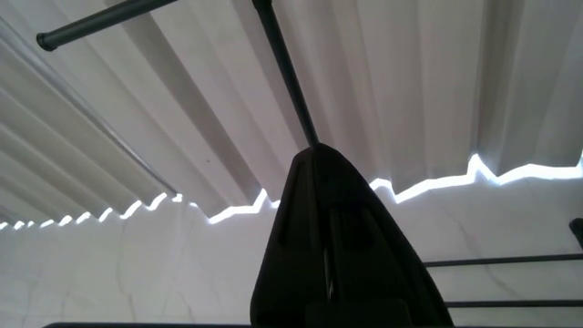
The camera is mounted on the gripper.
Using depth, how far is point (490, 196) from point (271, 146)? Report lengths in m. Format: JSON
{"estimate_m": 0.90}
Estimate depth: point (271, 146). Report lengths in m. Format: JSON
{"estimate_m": 1.24}
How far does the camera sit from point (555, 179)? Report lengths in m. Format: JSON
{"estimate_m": 1.13}
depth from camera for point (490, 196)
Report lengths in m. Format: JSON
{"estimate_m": 1.17}
